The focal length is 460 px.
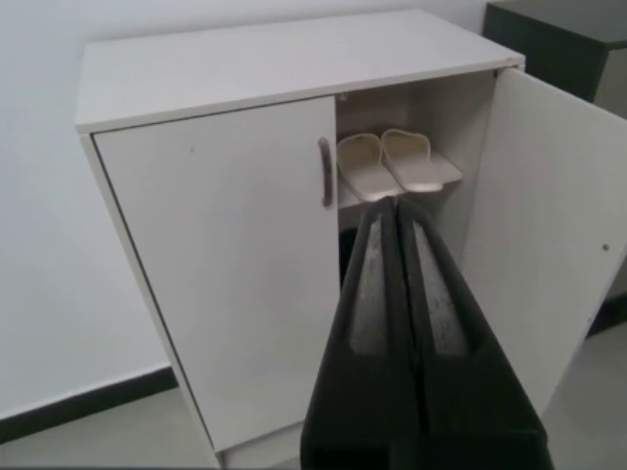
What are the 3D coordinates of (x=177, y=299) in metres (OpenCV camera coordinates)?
(-0.167, 0.080, 0.596)

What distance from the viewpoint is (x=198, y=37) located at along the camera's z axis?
658mm

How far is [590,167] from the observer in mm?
519

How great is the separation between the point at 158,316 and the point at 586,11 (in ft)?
2.669

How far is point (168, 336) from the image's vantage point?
0.626 m

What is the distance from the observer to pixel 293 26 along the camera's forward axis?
681 millimetres

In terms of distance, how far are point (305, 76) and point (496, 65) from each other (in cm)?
23.3

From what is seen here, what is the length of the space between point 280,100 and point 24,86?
1.364 ft

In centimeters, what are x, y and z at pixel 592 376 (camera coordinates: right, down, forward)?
(72.8, 36.9, 115.1)

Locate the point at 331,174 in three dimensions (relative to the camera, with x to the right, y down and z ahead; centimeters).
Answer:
(2.2, -7.2, 55.6)

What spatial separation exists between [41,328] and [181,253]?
53.5cm

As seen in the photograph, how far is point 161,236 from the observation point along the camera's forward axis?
533 millimetres

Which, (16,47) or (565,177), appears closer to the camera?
(565,177)

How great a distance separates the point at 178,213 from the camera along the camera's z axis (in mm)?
525

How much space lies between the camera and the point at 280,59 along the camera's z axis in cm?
55.7

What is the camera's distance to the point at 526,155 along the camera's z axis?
61.0 centimetres

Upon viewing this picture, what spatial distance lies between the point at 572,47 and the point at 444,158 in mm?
254

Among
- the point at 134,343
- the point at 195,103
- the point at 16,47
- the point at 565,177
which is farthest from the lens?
the point at 134,343

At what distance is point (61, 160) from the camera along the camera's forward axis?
748 millimetres

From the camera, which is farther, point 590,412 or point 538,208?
point 590,412

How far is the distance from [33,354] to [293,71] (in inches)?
31.20

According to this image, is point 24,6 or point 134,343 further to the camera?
point 134,343

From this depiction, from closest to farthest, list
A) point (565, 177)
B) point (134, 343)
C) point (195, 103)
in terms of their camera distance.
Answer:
point (195, 103), point (565, 177), point (134, 343)
